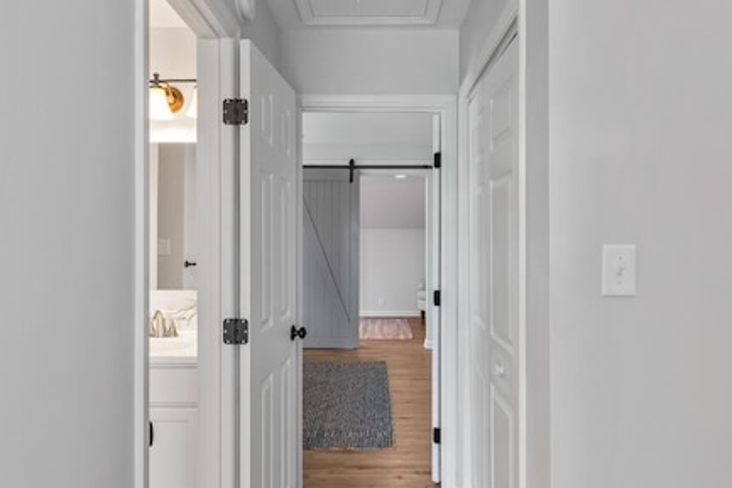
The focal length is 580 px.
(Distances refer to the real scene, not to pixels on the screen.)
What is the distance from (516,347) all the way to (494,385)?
0.55m

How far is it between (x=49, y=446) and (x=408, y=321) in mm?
8369

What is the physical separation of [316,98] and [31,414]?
2358 millimetres

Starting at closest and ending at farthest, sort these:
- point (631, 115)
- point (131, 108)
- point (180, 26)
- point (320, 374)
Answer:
point (131, 108) → point (631, 115) → point (180, 26) → point (320, 374)

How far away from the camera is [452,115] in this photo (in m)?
3.01

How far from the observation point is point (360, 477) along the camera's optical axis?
3.33m

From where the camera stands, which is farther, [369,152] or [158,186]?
[369,152]

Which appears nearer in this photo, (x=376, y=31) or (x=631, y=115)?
(x=631, y=115)

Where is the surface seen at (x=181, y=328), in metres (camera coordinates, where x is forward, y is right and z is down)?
(2.80, -0.89, 0.41)

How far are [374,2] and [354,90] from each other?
0.46m

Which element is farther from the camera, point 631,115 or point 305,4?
point 305,4

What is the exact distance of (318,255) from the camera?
7.05 meters

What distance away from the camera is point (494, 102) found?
2.18 metres

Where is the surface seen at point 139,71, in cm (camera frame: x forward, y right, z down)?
(122, -48, -37)

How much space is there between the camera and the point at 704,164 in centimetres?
147

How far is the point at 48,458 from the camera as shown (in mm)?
898

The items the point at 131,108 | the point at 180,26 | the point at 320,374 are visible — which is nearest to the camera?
the point at 131,108

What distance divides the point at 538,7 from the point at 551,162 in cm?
43

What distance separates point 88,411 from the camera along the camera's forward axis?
102 cm

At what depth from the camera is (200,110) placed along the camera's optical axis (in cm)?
198

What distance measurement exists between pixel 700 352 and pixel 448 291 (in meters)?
1.59

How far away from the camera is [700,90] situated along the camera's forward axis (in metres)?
1.46

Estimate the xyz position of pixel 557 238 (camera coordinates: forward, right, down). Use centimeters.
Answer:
(146, 48, -1)
